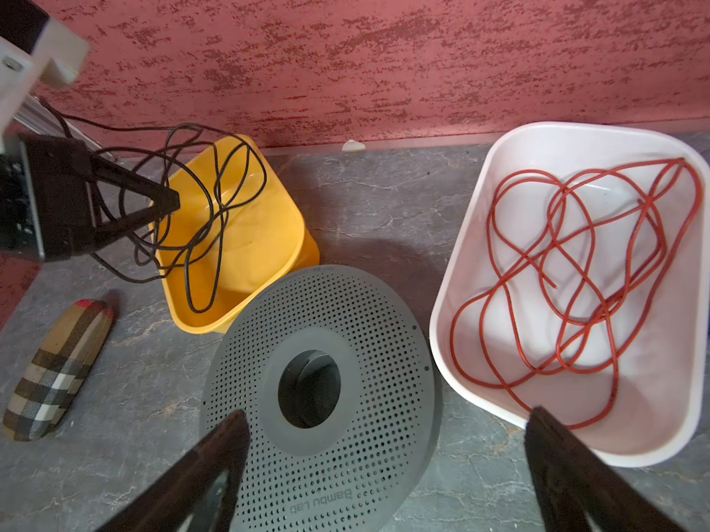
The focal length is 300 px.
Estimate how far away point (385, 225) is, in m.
0.36
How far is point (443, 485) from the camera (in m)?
0.24
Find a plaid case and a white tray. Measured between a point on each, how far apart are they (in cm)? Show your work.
Plaid case: pixel (57, 370), depth ≈ 36.3 cm
White tray: pixel (646, 429), depth ≈ 19.6 cm
Difference across the image ≈ 56.8 cm
Depth difference = 36.3 - 19.6 = 16.7 cm
Distance = √(difference across the image² + depth difference²) = √(56.8² + 16.7²) = 59.2 cm
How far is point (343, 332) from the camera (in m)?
0.25
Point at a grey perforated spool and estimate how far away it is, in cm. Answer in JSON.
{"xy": [330, 477], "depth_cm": 21.0}
